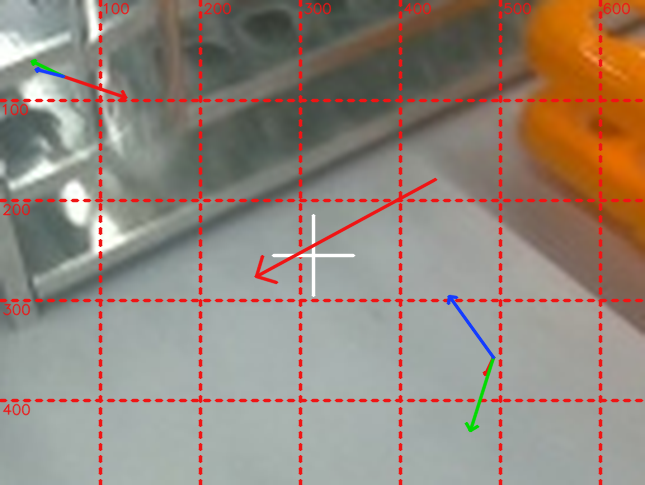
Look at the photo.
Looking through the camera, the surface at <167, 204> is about 25.7 centimeters away.
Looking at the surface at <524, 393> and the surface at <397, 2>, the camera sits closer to the surface at <524, 393>.
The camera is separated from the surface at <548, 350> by 24.6 centimeters.
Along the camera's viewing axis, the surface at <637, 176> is 25.2 centimeters out.
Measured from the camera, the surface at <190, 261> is 26.3 centimeters away.
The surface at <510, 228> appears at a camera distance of 27.5 centimeters.
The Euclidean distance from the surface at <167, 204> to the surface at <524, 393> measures 9.7 centimeters.
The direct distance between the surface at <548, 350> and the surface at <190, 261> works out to 9.0 centimeters.
